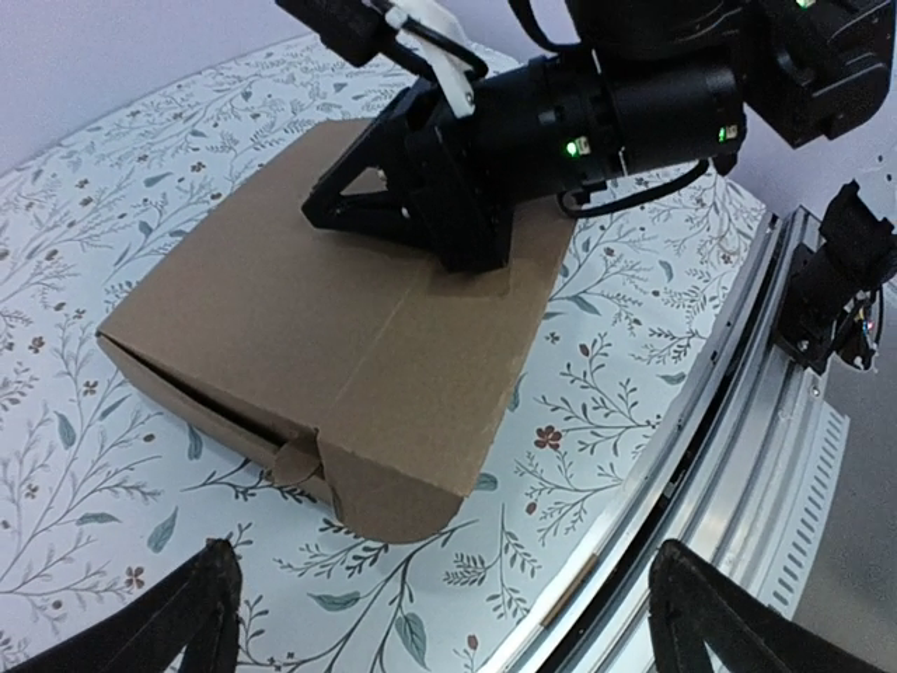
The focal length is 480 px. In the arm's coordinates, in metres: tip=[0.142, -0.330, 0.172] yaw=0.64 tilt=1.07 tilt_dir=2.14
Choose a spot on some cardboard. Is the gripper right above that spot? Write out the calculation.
Cardboard: at (356, 368)
Spot straight below the gripper: (403, 610)
Error right in the picture ≈ -0.027 m
Error up in the picture ≈ 0.083 m
Picture right, in the arm's axes = (cos(yaw), sin(yaw)) = (cos(0.64), sin(0.64)) = (0.802, 0.597)
Picture up, in the arm's axes = (-sin(yaw), cos(yaw)) = (-0.597, 0.802)
Move = error right × picture right + error up × picture up = -0.027 × (0.802, 0.597) + 0.083 × (-0.597, 0.802) = (-0.071, 0.050) m
Goal = tip + move = (0.142, -0.330) + (-0.071, 0.050) = (0.071, -0.280) m
Distance to move = √((-0.071)² + 0.050²) = 0.087 m
Lined up (within 0.02 m)? 0.087 ≥ 0.02, so no
